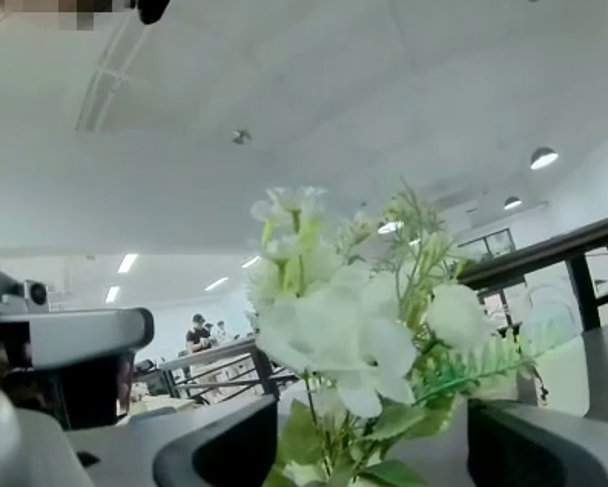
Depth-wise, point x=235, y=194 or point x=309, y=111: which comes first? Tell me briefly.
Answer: Point x=309, y=111 is closer.
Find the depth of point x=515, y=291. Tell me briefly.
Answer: Depth: 16.9ft.
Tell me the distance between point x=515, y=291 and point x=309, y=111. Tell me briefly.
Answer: Roughly 24.3ft in a straight line.
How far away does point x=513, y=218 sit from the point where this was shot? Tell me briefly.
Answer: Its depth is about 15.6ft.
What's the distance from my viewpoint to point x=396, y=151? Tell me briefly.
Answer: Somewhere near 13.4ft.
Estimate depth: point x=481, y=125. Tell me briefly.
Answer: Roughly 11.0ft.
